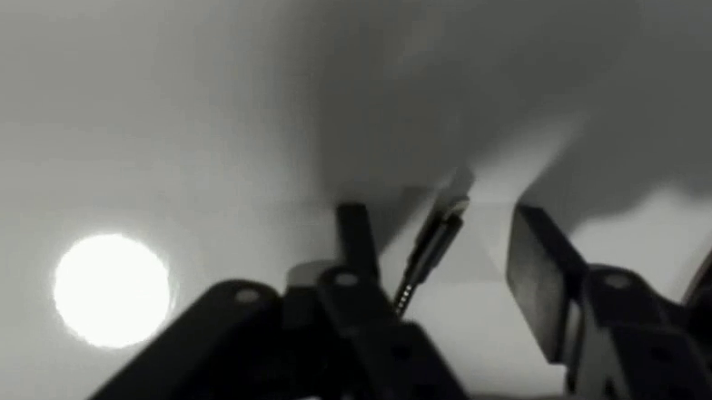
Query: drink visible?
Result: No.
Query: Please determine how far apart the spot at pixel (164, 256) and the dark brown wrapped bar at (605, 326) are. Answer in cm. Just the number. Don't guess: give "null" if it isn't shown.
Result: null
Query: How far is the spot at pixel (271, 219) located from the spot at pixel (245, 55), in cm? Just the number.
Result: 4.2
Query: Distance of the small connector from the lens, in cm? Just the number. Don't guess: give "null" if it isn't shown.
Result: 17.0
